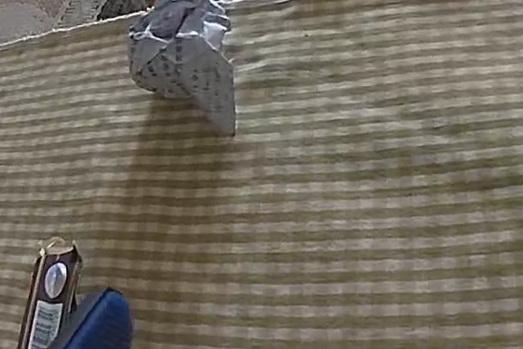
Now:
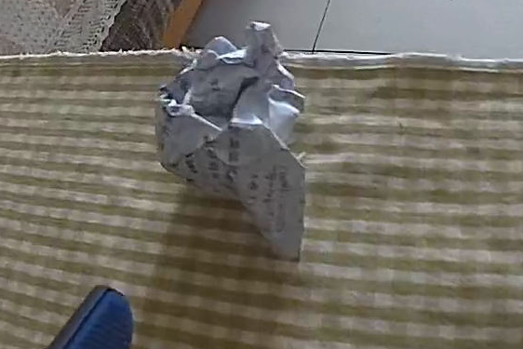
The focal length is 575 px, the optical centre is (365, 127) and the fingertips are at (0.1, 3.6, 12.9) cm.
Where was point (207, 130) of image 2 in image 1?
[161, 44]
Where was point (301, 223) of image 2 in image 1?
[234, 106]
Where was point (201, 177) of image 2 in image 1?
[159, 79]
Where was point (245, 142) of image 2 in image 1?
[186, 47]
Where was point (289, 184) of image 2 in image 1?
[221, 76]
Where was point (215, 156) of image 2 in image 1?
[166, 59]
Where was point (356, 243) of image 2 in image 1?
[276, 117]
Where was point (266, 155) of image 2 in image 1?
[202, 54]
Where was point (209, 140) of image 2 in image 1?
[162, 49]
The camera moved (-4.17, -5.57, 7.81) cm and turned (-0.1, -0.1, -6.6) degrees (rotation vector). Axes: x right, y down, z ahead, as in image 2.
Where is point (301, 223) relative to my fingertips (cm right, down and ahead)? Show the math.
Same point in image 1: (234, 106)
Lens distortion: small
With the camera's turn undone = (234, 106) rotated by (0.1, 0.1, 6.6) degrees = (238, 90)
Parallax in y = 90 - 223 = -133 px
Pixels from centre = 90 - 127 = -37 px
Depth = (focal length * move down - pixels from centre * move ahead) / parallax = (575 * (-5.57) - (-37) * 7.81) / (-133) = (-3202.75 - (-288.97)) / (-133) = -2913.78 / (-133) = 21.9 cm
Right of the camera = (x - centre x) * depth / focal length = (301 - 365) * 21.9 / 575 = -2.4 cm
Down from the camera = (y - centre y) * depth / focal length = (223 - 127) * 21.9 / 575 = 3.7 cm
Offset = (right, down, depth) - fingertips = (-2.4, 3.7, 21.9) - (0.1, 3.6, 12.9) = (-2.5, 0.1, 9.0) cm
Is that point where the fingertips would close? no
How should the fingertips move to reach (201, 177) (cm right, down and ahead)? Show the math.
Same point in image 1: (159, 79)
Lens distortion: small
With the camera's turn undone = (159, 79) rotated by (0.1, 0.1, 6.6) degrees = (167, 55)
Parallax in y = 55 - 177 = -122 px
Pixels from centre = 55 - 127 = -72 px
Depth = (focal length * move down - pixels from centre * move ahead) / parallax = (575 * (-5.57) - (-72) * 7.81) / (-122) = (-3202.75 - (-562.32)) / (-122) = -2640.43 / (-122) = 21.6 cm
Right of the camera ≈ -6.4 cm
Down from the camera ≈ 1.9 cm
Offset = (right, down, depth) - fingertips = (-6.4, 1.9, 21.6) - (0.1, 3.6, 12.9) = (-6.5, -1.7, 8.7) cm
Is that point where the fingertips would close? no
